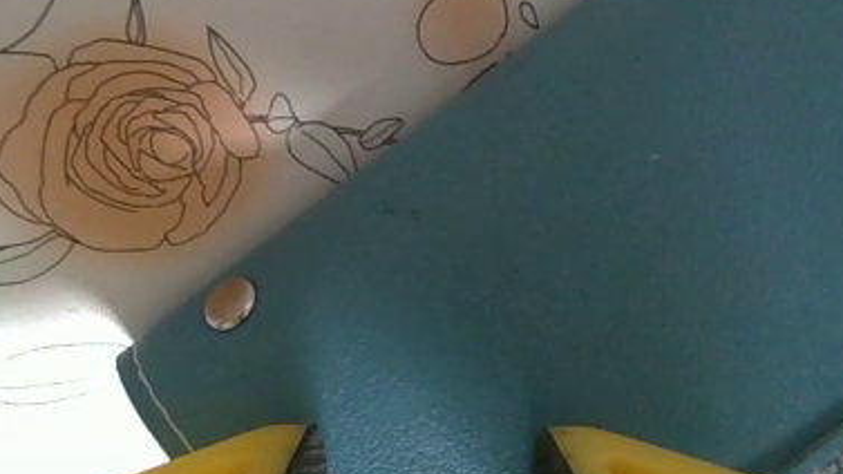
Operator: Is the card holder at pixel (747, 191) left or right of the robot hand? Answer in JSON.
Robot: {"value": "right"}
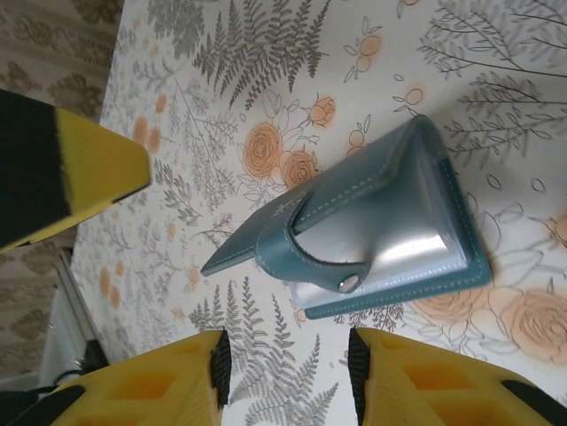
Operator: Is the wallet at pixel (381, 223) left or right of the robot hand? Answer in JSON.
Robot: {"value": "right"}
